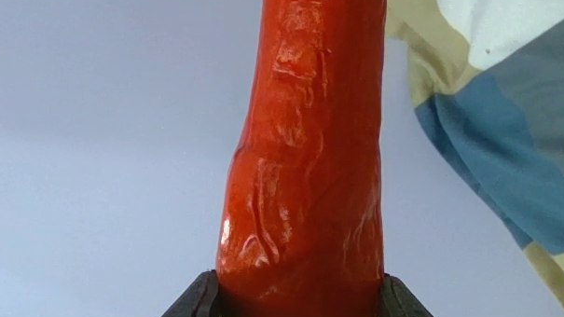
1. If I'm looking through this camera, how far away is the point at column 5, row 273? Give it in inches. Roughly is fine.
roughly 23in
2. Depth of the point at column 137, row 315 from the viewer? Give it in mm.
roughly 577mm
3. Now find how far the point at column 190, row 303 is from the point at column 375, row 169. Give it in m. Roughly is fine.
roughly 0.05m
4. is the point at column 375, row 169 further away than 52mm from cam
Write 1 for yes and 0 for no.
1
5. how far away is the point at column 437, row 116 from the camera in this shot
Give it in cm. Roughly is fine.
roughly 54cm
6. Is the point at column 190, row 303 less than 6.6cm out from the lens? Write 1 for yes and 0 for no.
0
